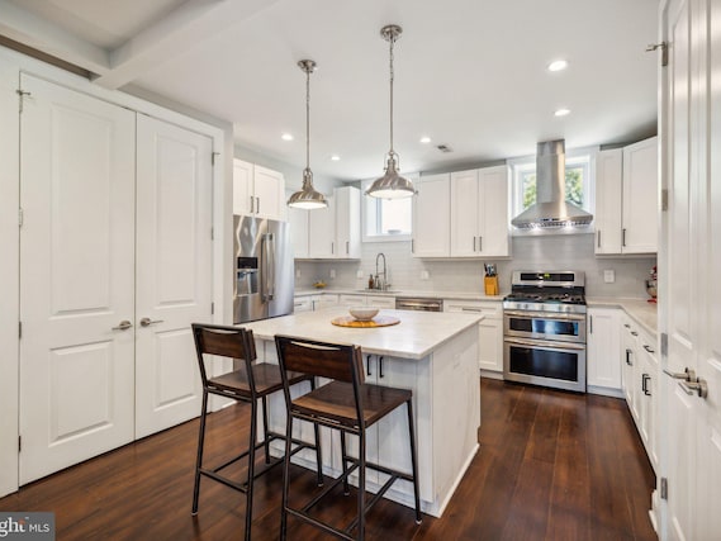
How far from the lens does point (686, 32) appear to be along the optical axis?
124 cm

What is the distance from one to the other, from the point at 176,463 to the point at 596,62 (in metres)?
3.78

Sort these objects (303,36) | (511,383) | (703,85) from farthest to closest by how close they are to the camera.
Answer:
(511,383) → (303,36) → (703,85)

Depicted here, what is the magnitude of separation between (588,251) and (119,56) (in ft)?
15.0

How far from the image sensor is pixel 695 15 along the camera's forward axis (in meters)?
1.15

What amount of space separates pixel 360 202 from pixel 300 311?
6.16 ft

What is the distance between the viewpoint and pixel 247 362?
1.77 metres

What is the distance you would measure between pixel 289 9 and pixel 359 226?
361 centimetres

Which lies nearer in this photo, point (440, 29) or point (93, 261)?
point (440, 29)

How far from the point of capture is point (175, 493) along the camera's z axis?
2.10 metres

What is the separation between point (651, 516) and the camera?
1.75 m

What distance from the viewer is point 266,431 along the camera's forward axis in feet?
7.38

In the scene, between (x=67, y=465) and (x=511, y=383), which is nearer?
(x=67, y=465)

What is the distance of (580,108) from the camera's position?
9.91 feet

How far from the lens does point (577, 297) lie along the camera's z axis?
3.91 meters

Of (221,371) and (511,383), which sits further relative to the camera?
(511,383)

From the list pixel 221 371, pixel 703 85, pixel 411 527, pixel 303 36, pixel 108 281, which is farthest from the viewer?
pixel 221 371

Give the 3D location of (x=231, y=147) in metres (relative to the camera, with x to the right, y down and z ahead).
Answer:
(-1.19, -1.14, 3.42)

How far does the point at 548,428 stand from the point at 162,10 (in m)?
3.75

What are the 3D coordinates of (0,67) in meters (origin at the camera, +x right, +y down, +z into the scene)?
(-1.98, -1.12, 2.08)

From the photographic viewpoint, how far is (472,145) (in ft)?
13.0

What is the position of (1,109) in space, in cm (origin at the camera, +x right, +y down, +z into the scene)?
(-198, -89, 209)

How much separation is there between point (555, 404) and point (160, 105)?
4.22 metres
